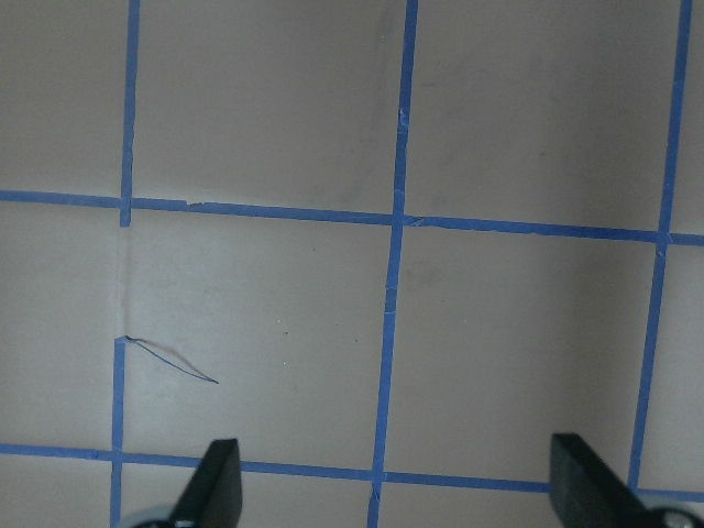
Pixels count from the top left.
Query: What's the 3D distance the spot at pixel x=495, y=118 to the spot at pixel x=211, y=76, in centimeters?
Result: 25.2 centimeters
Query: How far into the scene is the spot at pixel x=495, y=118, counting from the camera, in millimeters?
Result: 449 millimeters
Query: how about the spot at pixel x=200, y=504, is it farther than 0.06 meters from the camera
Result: Yes
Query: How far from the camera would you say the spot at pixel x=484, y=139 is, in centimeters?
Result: 45.1 centimeters
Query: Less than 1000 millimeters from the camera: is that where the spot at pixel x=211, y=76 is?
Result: Yes
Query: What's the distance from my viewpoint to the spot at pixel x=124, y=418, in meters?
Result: 0.479 meters
